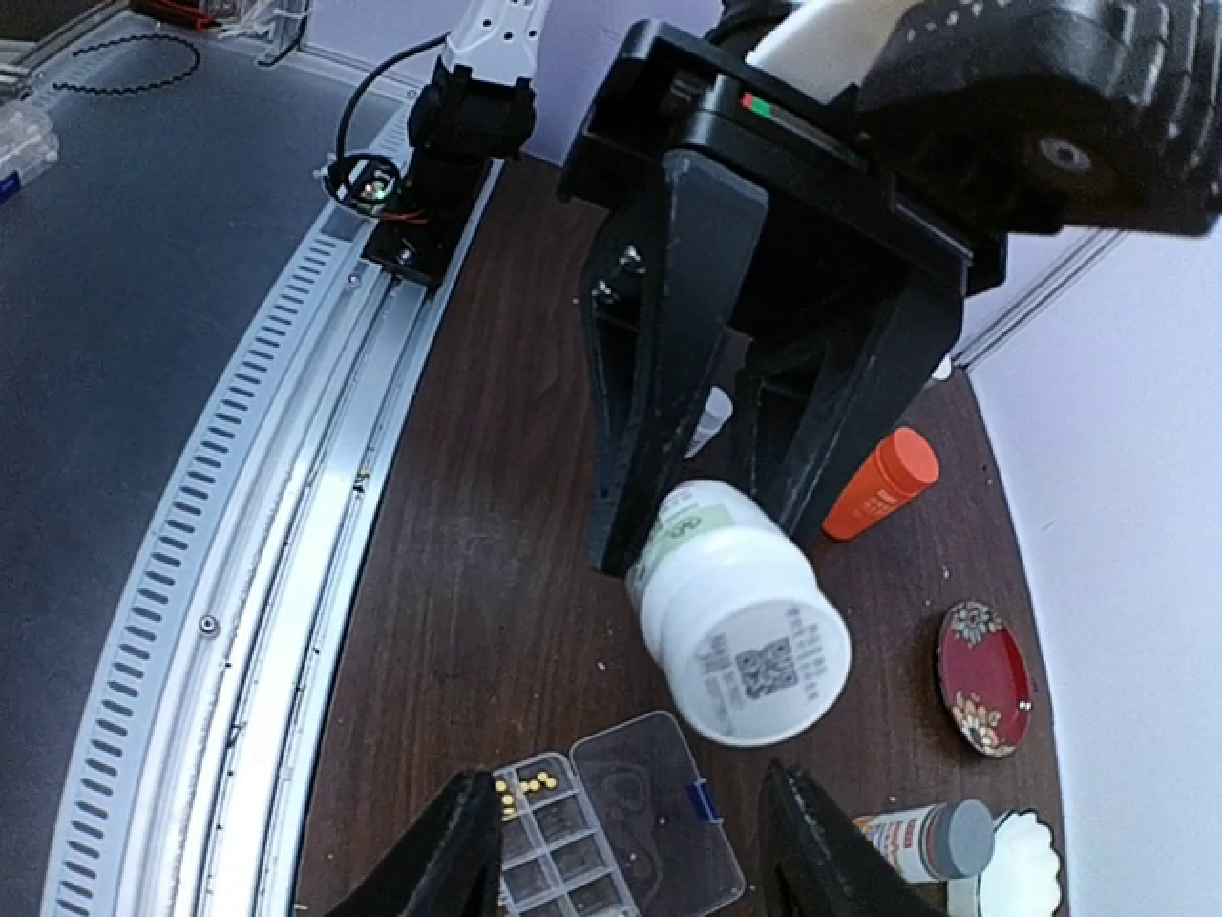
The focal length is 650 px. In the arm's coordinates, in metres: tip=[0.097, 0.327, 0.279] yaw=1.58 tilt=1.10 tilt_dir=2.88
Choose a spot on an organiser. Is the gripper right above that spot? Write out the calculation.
Organiser: pixel (632, 831)
Spot straight below the gripper: (397, 827)
Error right in the picture ≈ 0.135 m
Error up in the picture ≈ 0.006 m
Picture right, in the arm's axes = (cos(yaw), sin(yaw)) = (cos(1.58), sin(1.58)) = (-0.009, 1.000)
Picture up, in the arm's axes = (-sin(yaw), cos(yaw)) = (-1.000, -0.009)
Move = error right · picture right + error up · picture up = 0.135 · (-0.009, 1.000) + 0.006 · (-1.000, -0.009) = (-0.007, 0.135) m
Goal = tip + move = (0.097, 0.327) + (-0.007, 0.135) = (0.090, 0.462) m
Distance to move = √((-0.007)² + 0.135²) = 0.135 m
Lined up (within 0.02 m)? 0.135 ≥ 0.02, so no
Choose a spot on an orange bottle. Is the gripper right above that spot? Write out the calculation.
Orange bottle: pixel (881, 484)
Spot straight below the gripper: (397, 827)
Error right in the picture ≈ 0.318 m
Error up in the picture ≈ 0.249 m
Picture right, in the arm's axes = (cos(yaw), sin(yaw)) = (cos(1.58), sin(1.58)) = (-0.009, 1.000)
Picture up, in the arm's axes = (-sin(yaw), cos(yaw)) = (-1.000, -0.009)
Move = error right · picture right + error up · picture up = 0.318 · (-0.009, 1.000) + 0.249 · (-1.000, -0.009) = (-0.252, 0.316) m
Goal = tip + move = (0.097, 0.327) + (-0.252, 0.316) = (-0.155, 0.643) m
Distance to move = √((-0.252)² + 0.316²) = 0.404 m
Lined up (within 0.02 m)? 0.404 ≥ 0.02, so no
